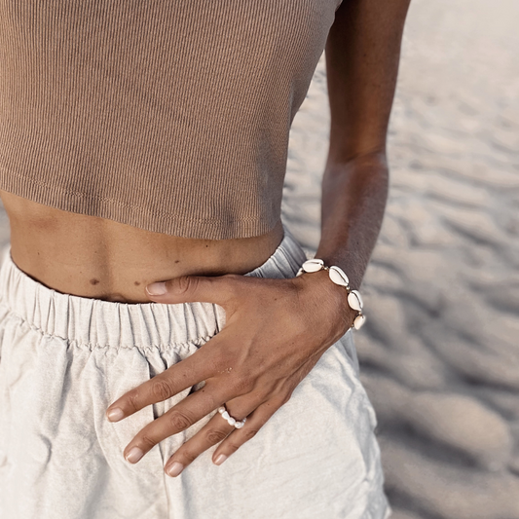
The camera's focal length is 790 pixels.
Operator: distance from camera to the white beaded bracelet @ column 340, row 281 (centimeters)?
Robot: about 50.6 centimeters
